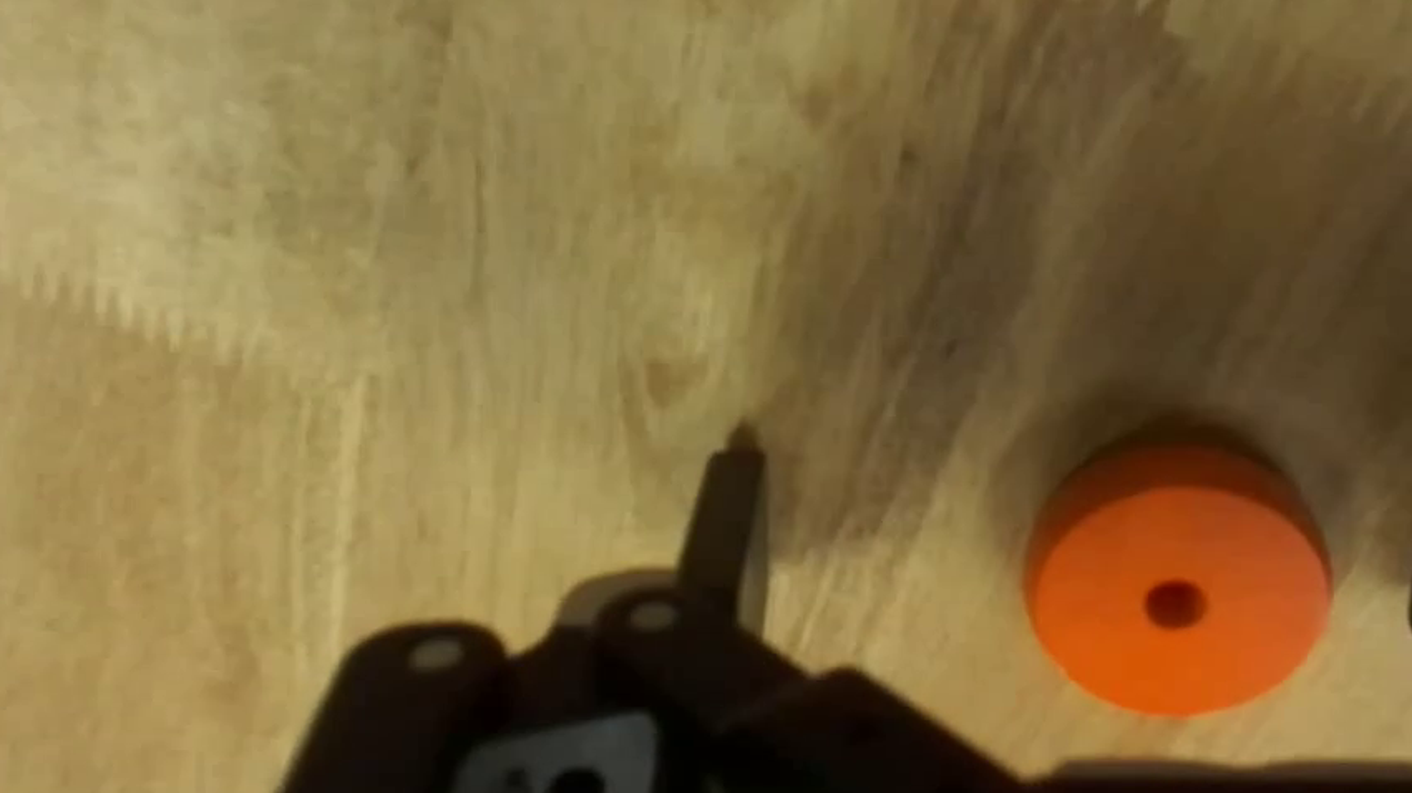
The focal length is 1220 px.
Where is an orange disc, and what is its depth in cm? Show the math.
Position in the image: (1177, 574)
Opposite edges: (1027, 603), (1320, 554)
Size in pixels = sqrt((1320 - 1027)^2 + (603 - 554)^2) = 297 px
Real size: about 3.5 cm
Depth = focal length * real size / size in pixels = 1220 * 3.5 / 297 = 14.4 cm
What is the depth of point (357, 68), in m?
0.139
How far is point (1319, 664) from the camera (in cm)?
16.5
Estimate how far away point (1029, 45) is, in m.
0.130
